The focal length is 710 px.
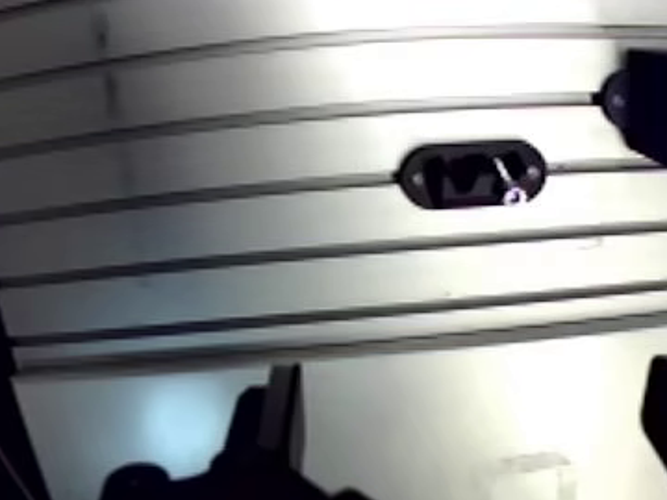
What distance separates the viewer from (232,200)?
1.627 ft

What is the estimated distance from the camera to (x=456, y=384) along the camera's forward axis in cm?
54.1

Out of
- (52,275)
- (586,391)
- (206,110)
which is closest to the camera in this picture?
(206,110)

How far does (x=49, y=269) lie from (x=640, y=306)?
0.462 m

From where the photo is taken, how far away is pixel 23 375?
52.6cm

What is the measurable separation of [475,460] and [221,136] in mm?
330

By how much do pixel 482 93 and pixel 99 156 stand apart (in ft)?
0.888

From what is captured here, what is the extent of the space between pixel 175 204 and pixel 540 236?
0.267 metres

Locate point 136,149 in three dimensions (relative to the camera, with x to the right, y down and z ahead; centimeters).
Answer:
(-13.8, -7.1, 48.1)

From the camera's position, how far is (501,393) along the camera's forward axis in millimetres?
546

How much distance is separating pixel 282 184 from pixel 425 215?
4.06 inches

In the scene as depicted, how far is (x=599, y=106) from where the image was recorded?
0.481m

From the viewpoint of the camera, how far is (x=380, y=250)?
51.4 cm

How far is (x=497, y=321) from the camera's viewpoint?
534 millimetres

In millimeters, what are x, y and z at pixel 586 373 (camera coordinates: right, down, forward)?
(204, 98, 543)

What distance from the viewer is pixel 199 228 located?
0.501 metres

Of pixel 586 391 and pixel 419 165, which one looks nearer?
pixel 419 165

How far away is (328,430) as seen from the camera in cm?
54.5

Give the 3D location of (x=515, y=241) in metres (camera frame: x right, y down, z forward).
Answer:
(0.135, -0.007, 0.515)

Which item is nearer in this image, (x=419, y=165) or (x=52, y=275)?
(x=419, y=165)

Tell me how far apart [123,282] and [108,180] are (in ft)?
0.255

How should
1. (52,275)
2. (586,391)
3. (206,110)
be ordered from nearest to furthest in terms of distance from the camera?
1. (206,110)
2. (52,275)
3. (586,391)

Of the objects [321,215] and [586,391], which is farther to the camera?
[586,391]
